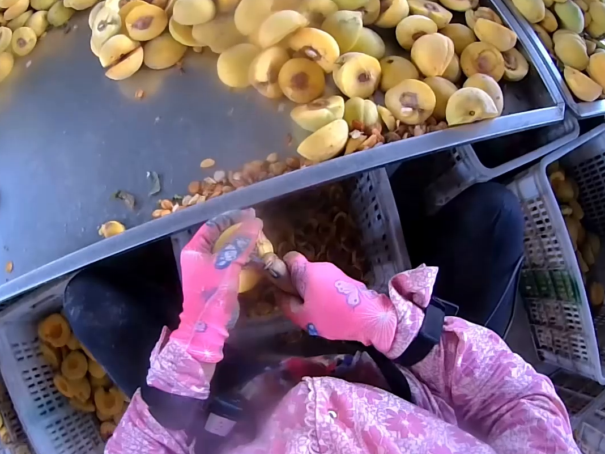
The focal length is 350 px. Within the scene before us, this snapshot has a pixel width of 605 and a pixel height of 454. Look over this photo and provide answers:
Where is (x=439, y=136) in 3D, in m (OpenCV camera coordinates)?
(0.167, -0.110, 0.390)

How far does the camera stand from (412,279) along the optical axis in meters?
0.315

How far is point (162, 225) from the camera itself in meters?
0.378

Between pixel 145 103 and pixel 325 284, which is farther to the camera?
pixel 145 103

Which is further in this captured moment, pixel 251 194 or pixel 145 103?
pixel 145 103

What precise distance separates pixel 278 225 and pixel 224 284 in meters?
0.464

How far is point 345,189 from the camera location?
2.656 feet

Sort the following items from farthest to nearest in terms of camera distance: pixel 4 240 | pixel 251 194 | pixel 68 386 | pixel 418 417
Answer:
1. pixel 68 386
2. pixel 4 240
3. pixel 251 194
4. pixel 418 417

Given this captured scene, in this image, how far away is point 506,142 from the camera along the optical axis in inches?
32.61

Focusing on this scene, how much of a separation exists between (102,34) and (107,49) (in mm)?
46

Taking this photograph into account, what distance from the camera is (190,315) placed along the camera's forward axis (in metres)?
0.292

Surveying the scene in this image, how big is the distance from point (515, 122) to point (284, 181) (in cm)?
32.2

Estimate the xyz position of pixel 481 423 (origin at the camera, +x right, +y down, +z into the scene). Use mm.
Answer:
(188, 190, 277)

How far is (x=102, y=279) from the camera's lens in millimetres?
389

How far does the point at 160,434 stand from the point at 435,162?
0.753 meters

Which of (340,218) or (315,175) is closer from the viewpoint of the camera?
(315,175)

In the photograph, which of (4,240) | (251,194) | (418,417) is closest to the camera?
(418,417)

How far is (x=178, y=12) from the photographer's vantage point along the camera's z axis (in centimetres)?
41.2

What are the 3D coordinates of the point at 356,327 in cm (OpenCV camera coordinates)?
(5.0, 9.0, 30.5)

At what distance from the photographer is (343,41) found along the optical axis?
42.0cm

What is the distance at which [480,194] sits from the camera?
0.419 metres

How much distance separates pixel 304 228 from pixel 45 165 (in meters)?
0.533

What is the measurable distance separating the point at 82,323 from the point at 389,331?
1.151ft
